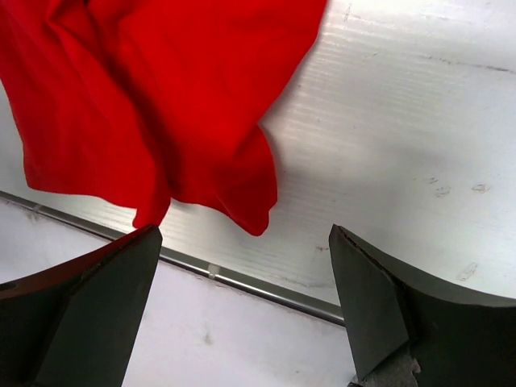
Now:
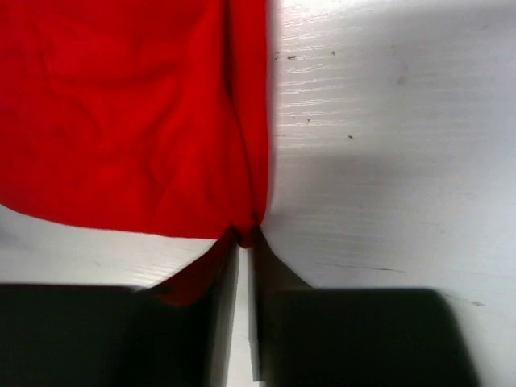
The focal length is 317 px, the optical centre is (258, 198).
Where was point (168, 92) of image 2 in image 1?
out of view
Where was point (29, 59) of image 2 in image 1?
out of view
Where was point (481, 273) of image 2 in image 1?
out of view
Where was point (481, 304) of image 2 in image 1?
out of view
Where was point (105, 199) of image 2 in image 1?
out of view
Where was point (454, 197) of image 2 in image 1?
out of view
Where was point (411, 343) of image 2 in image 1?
on the gripper
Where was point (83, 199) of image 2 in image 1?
out of view
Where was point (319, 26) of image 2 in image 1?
out of view
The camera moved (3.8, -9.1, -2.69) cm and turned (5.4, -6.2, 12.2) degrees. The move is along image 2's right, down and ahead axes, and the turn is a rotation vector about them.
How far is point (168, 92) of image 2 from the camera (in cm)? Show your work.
Same point in image 1: out of view, so can't triangulate
Estimated depth ≈ 12.2 cm
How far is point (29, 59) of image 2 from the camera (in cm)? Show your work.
Same point in image 1: out of view, so can't triangulate
Estimated depth ≈ 13.2 cm
